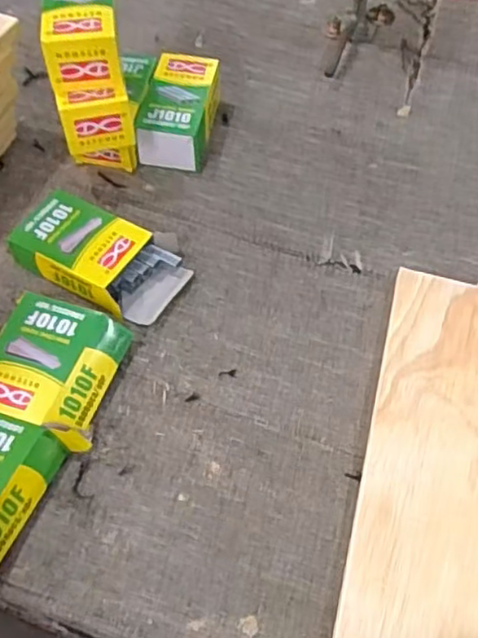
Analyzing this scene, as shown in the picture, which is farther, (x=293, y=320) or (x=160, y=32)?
(x=160, y=32)

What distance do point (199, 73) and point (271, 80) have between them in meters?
0.114

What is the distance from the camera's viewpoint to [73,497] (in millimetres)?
487

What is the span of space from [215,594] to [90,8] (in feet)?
1.615

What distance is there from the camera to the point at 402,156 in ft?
2.306

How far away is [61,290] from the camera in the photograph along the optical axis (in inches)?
23.47

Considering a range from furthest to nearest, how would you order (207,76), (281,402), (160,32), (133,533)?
1. (160,32)
2. (207,76)
3. (281,402)
4. (133,533)

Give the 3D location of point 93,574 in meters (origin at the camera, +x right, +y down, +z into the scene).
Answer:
(-0.103, 0.181, 0.455)

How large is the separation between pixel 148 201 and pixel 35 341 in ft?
0.653

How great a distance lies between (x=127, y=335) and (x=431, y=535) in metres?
0.293

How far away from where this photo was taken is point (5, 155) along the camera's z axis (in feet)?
2.258

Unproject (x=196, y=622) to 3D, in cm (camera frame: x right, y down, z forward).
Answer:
(-2.9, 20.8, 43.8)

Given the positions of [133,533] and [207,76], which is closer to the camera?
[133,533]

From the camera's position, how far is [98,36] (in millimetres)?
572

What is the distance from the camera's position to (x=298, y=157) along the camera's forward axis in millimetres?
694

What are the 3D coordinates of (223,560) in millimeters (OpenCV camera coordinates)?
(-11, 174, 462)

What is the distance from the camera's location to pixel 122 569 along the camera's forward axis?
45.7 centimetres

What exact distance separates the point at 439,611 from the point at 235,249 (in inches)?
13.95

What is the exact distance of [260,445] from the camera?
0.512 meters

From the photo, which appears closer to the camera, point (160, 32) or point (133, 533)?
point (133, 533)

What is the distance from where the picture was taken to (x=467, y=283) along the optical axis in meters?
0.595

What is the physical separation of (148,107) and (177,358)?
0.271 m

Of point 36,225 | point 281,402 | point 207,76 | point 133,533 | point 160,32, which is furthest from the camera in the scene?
point 160,32
